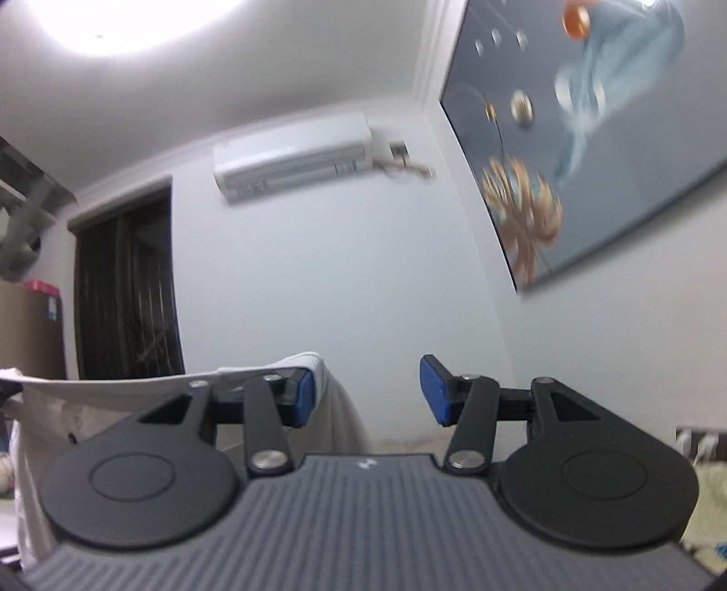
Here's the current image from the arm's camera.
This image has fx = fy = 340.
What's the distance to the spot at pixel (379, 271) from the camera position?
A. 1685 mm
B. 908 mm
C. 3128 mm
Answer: A
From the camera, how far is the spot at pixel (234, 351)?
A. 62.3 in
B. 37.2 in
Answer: A
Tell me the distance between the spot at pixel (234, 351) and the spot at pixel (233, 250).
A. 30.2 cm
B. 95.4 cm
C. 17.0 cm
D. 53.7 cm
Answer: D
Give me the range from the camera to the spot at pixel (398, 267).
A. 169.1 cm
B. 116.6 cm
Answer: A
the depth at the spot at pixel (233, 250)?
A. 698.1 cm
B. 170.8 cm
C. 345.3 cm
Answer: B
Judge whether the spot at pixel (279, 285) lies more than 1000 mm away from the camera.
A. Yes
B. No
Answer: A
